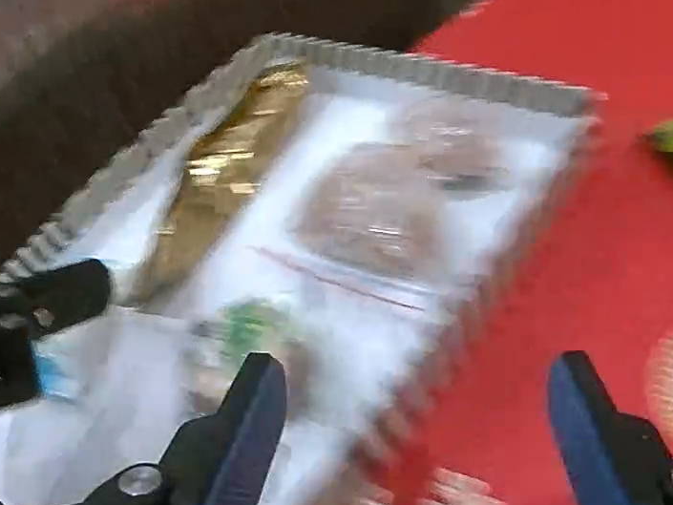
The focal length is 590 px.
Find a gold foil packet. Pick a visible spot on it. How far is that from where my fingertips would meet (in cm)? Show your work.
Where the fingertips would meet: at (417, 374), depth: about 12.9 cm
Gold foil packet: at (229, 161), depth: about 29.8 cm
Ahead = object depth - fingertip depth = 29.8 - 12.9 = 16.9 cm
Right of the fingertips: about -9.7 cm
Down from the fingertips: about -6.3 cm
Total distance = sqrt(ahead^2 + right^2 + down^2) = sqrt(16.9^2 + (-9.7)^2 + (-6.3)^2) = 20.5 cm
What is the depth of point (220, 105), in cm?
34.9
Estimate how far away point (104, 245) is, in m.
0.30
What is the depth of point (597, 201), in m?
0.26
